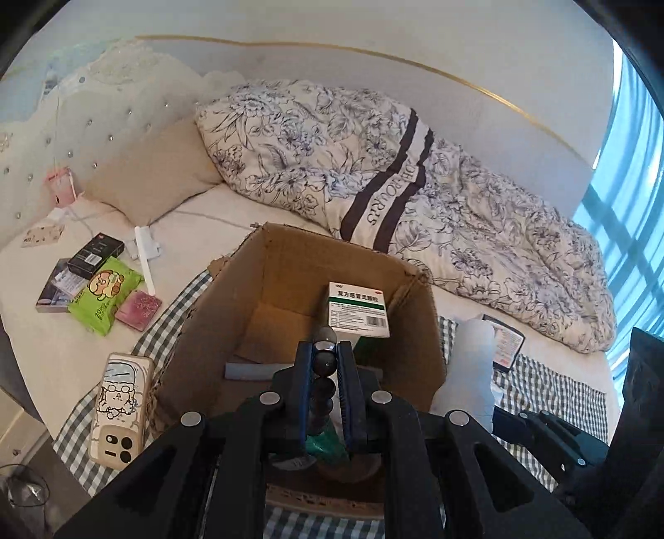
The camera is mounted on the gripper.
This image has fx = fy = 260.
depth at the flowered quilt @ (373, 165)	699 mm
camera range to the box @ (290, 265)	339 mm
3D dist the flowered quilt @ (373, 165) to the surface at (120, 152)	843 mm
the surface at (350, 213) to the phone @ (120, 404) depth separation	346 mm
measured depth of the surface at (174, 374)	159 mm
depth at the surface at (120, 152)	567 mm
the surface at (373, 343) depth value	305 mm
